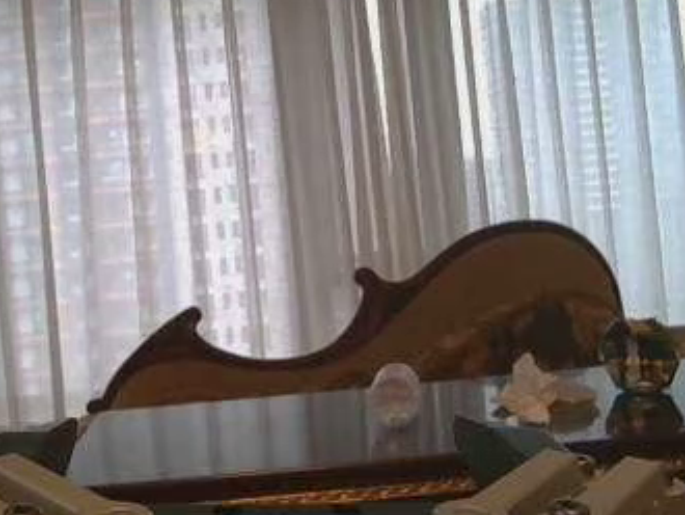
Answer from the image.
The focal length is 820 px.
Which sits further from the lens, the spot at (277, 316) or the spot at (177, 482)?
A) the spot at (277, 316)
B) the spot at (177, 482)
A
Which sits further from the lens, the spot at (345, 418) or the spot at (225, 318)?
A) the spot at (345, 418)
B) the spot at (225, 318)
B
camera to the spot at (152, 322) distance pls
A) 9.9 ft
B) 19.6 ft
A
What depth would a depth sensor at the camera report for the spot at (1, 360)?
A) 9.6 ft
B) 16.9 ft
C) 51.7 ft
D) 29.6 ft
A
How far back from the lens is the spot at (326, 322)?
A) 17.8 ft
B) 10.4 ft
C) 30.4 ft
B
